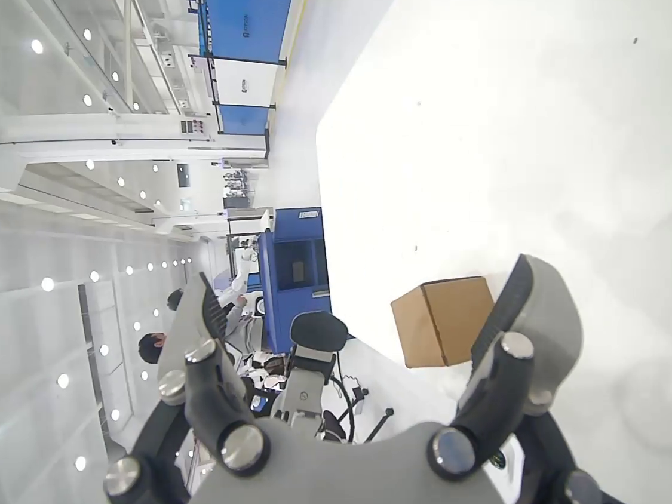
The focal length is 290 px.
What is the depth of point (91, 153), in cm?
381.9
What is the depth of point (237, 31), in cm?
355.3
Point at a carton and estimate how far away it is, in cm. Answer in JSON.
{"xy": [445, 321], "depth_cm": 28.9}
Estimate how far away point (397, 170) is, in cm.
47.5
